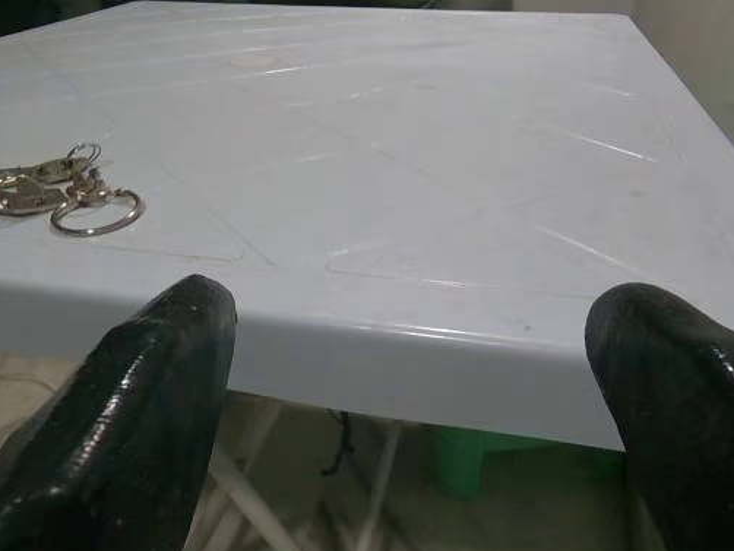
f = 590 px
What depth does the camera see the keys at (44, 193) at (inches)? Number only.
12.4

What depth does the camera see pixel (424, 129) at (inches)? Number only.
16.2

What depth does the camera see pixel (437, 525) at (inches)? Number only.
37.2

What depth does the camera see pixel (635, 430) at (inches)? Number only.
3.4

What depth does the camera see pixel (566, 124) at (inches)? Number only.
16.3

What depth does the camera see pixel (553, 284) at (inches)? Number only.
9.2

